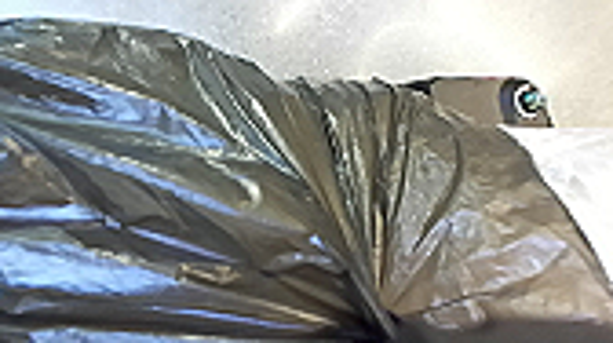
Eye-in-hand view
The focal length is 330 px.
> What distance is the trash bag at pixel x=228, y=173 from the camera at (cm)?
13.0
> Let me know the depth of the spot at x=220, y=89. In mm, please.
147
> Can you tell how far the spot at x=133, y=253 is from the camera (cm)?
12.6
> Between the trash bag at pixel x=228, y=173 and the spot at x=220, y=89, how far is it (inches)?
1.6
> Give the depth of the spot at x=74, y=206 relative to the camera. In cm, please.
13.1
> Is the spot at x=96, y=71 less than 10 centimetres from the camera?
No.
